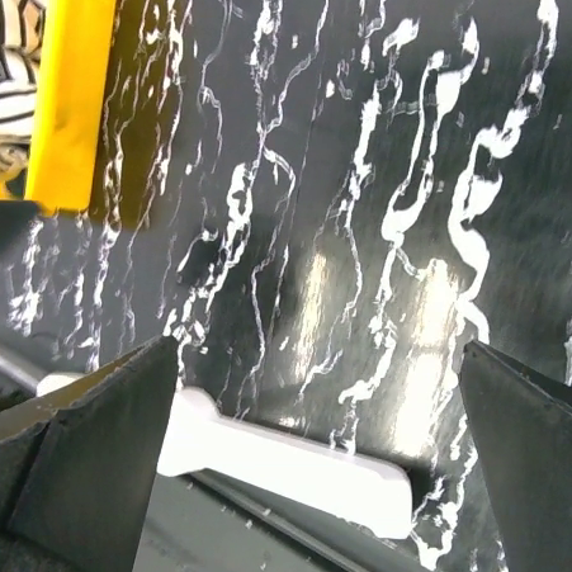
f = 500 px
I need to line up with the yellow tray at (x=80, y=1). How far sideways? (Unit: m) Roughly is fine. Answer: 0.20 m left
What distance along the pointing axis separates the jaws from the yellow tray? (Unit: m) Roughly is fine. Answer: 0.37 m
